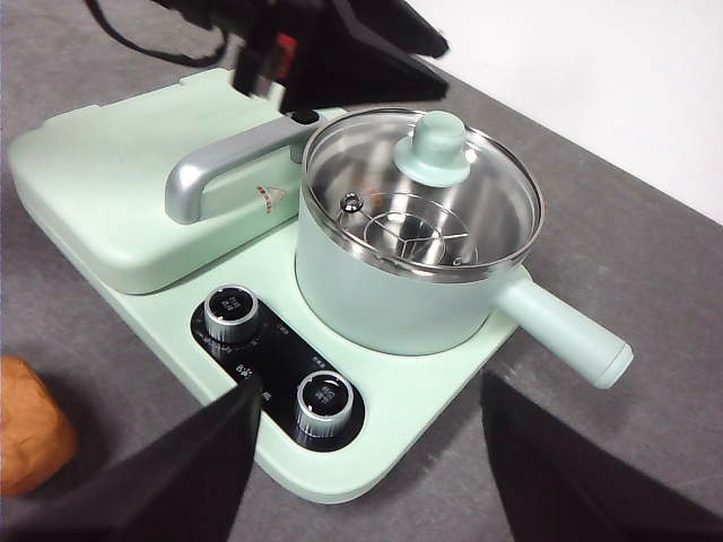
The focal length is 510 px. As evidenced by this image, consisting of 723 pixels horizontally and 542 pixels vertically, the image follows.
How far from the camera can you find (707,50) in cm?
53.4

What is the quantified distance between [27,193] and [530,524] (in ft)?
1.306

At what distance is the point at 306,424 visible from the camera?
290mm

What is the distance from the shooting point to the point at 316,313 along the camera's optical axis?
1.151ft

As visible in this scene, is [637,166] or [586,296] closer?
[586,296]

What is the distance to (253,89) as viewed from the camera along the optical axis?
280 mm

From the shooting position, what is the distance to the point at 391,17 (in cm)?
29.5

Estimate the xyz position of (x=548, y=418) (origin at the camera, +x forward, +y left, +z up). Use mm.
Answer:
(97, -34, -28)

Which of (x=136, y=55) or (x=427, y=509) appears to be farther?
(x=136, y=55)

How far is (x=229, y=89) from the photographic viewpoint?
1.514 ft

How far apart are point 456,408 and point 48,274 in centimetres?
33.5

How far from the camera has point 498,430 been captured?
10.6 centimetres

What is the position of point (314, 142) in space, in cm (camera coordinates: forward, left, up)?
(32.9, 3.6, 8.2)

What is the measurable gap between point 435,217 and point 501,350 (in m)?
0.132

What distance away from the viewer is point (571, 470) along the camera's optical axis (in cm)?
7.9

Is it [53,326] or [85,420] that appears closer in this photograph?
[85,420]

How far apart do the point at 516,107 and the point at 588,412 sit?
1.480ft

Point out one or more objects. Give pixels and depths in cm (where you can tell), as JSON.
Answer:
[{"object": "mint-green steamer", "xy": [384, 288], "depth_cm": 29.5}, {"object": "glass lid", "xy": [452, 232]}]
